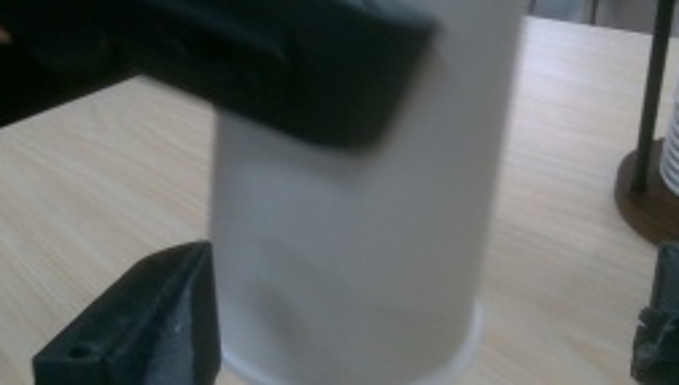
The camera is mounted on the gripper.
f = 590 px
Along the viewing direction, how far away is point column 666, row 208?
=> about 0.253 meters
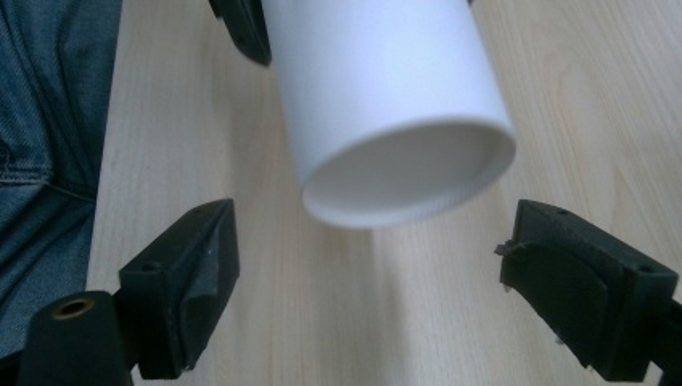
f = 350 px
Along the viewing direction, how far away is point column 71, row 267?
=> about 0.210 meters
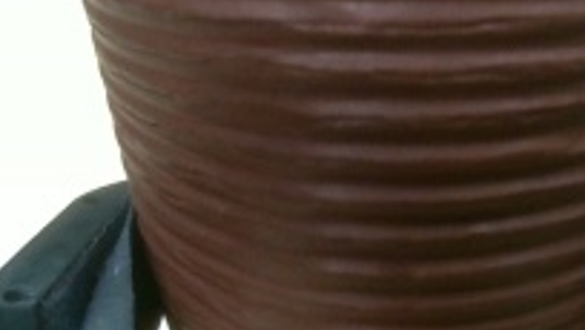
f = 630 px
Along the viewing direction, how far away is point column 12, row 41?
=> about 0.286 meters
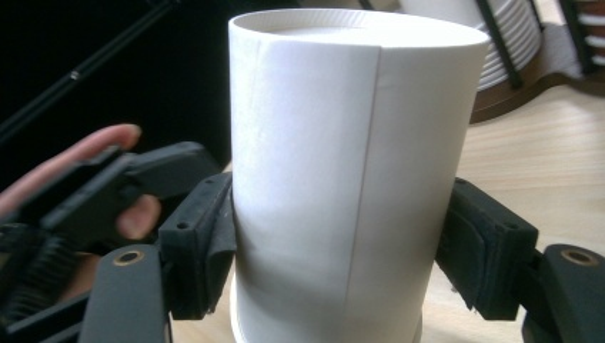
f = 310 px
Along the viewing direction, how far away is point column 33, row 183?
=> about 0.149 meters
